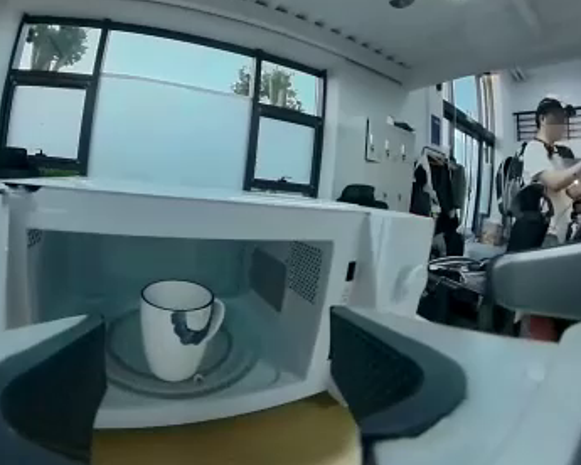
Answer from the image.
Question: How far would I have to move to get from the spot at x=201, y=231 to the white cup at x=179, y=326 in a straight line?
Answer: 0.10 metres

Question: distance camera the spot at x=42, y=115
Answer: 1.46 metres

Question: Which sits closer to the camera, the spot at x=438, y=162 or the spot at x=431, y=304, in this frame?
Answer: the spot at x=431, y=304

